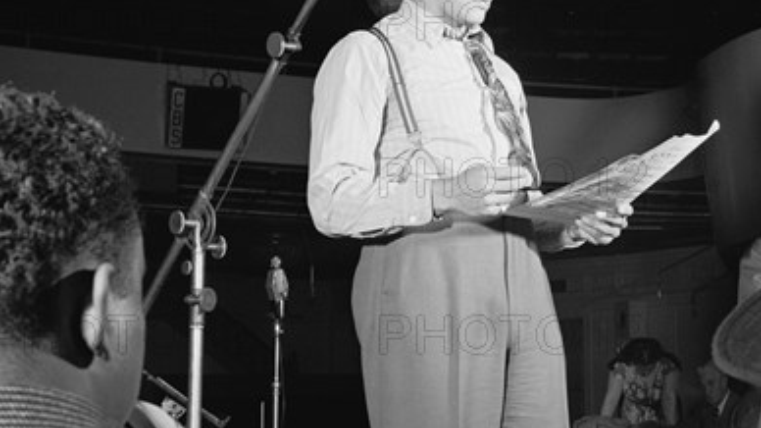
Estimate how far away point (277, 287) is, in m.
3.95
